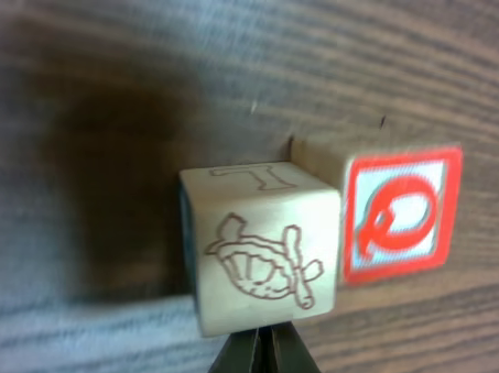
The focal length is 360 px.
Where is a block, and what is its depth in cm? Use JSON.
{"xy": [260, 210], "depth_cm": 6.9}
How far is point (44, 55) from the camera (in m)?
0.076
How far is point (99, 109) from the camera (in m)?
0.083
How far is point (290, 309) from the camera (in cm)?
7.6
